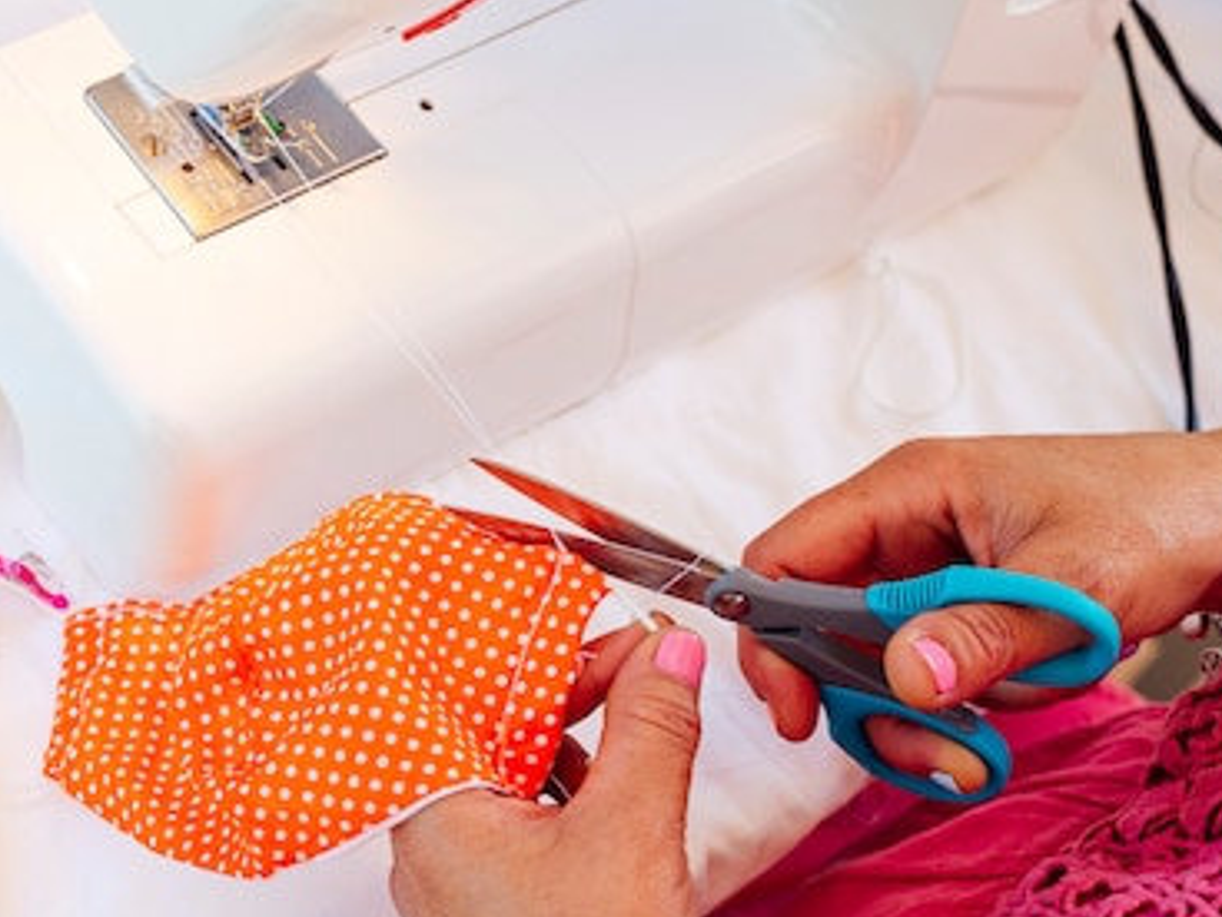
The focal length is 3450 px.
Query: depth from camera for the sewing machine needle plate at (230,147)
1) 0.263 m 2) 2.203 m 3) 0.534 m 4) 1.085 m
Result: 4)
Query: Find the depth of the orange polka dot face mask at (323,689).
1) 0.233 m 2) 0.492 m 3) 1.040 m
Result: 3)
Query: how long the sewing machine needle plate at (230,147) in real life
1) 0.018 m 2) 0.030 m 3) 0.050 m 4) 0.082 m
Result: 4)
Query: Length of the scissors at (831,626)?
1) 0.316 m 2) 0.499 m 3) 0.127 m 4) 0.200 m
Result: 4)
